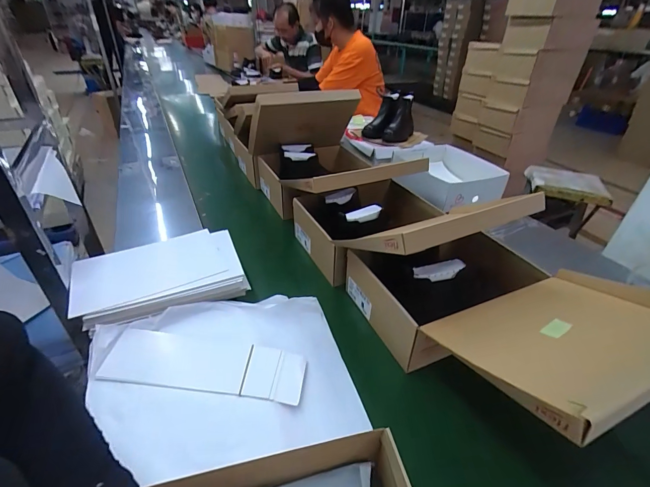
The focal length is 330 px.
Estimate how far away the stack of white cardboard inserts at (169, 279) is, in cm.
74.8
